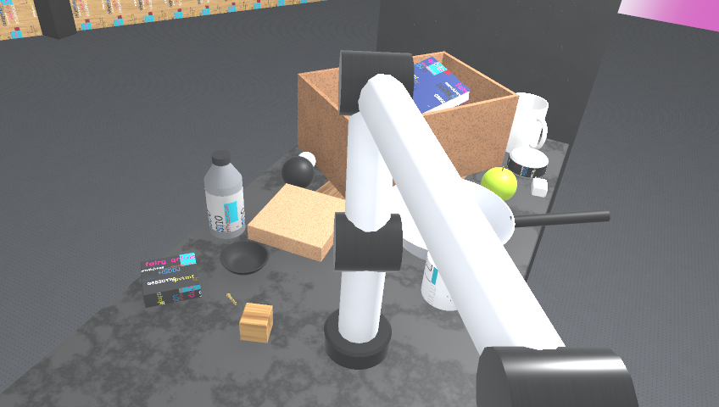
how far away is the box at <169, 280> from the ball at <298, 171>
0.33 m
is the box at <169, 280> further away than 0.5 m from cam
Yes
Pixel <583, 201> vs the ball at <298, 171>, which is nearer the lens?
The ball at <298, 171>
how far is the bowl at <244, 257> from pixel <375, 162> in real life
0.39 m
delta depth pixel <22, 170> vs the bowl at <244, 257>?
1.37 m
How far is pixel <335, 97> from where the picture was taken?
1.22 m
